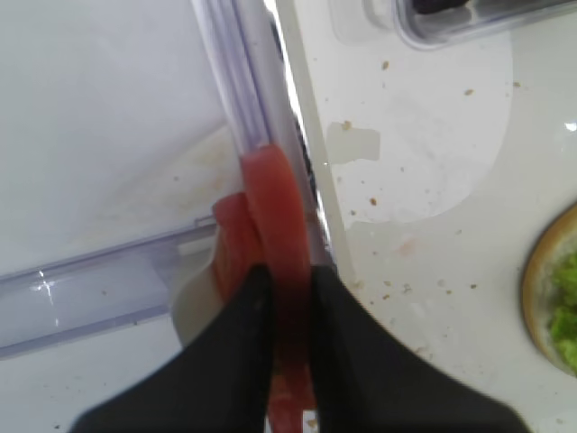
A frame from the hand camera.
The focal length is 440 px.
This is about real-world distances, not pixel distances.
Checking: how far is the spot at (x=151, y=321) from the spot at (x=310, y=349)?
roughly 0.10 meters
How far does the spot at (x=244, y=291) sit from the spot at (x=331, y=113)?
roughly 0.09 meters
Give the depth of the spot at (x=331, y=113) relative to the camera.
roughly 0.16 meters
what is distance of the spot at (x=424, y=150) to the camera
roughly 0.17 meters
